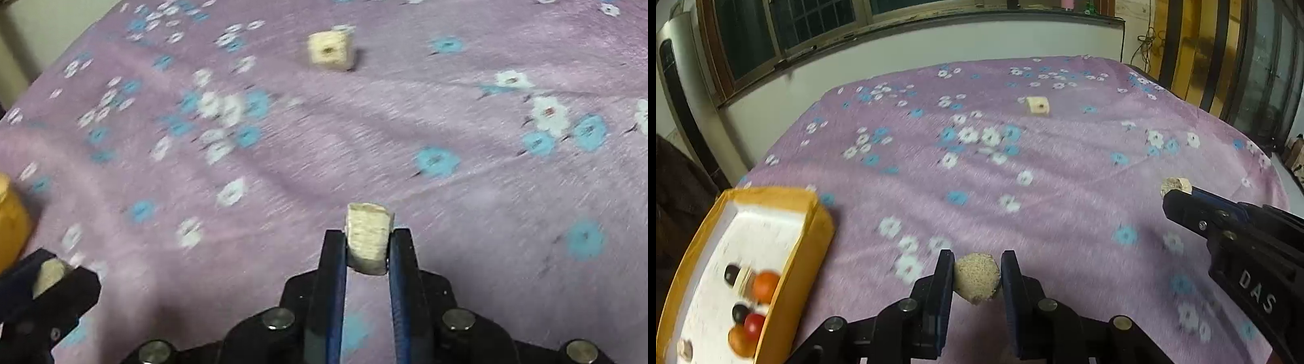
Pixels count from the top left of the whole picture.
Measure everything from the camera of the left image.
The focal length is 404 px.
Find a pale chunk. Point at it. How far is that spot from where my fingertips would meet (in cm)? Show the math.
Where the fingertips would meet: pixel (367, 252), depth ≈ 12.9 cm
Pale chunk: pixel (366, 236), depth ≈ 11.6 cm
Ahead = object depth - fingertip depth = 11.6 - 12.9 = -1.3 cm
Right of the fingertips ≈ 0.0 cm
Down from the fingertips ≈ -0.9 cm
Distance = √(ahead² + right² + down²) = √((-1.3)² + 0.0² + (-0.9)²) = 1.6 cm
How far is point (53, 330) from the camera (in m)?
0.113
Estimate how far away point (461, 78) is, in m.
0.269
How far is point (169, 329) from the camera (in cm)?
16.9
